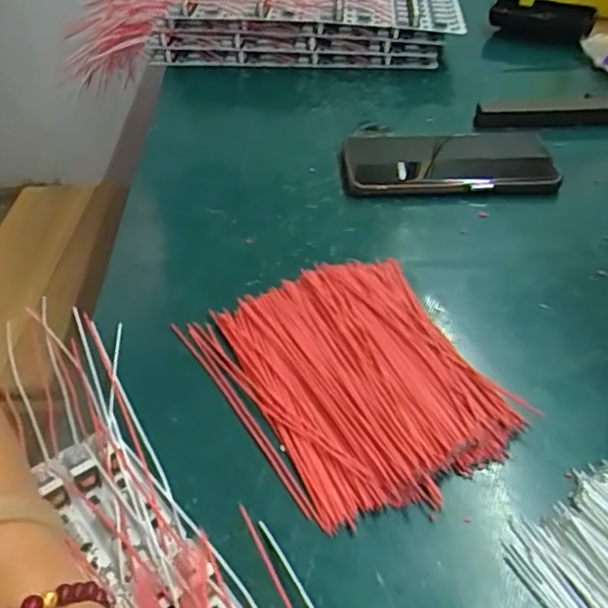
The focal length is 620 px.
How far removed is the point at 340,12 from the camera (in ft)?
1.951

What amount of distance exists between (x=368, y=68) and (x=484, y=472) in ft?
1.478

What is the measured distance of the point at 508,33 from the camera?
662mm

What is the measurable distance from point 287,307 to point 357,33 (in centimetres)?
35.9

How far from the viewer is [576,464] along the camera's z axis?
30.6 centimetres

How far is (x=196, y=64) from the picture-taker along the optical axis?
0.646 m

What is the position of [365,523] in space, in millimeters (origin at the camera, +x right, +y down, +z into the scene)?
(28, 101, 284)

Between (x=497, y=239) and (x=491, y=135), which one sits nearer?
(x=497, y=239)

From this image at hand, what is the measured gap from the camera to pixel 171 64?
0.647 meters

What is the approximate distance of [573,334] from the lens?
14.46 inches

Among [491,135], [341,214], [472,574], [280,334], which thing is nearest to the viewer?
[472,574]

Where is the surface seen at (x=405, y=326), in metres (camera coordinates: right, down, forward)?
(0.058, 0.013, 0.353)

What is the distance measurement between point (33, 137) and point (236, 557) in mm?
1472

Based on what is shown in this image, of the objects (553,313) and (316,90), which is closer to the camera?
(553,313)

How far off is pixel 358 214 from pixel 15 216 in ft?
1.769

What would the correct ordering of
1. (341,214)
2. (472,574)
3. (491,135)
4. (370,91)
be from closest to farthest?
(472,574) < (341,214) < (491,135) < (370,91)

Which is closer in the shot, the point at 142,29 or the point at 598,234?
the point at 598,234

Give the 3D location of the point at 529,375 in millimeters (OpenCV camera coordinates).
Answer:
(129, 41, 355)

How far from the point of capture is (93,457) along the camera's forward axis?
0.291 m

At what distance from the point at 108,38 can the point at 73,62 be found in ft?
0.178

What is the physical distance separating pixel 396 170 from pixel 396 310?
7.99 inches

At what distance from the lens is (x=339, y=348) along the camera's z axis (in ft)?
1.116

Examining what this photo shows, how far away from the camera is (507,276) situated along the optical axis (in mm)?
404
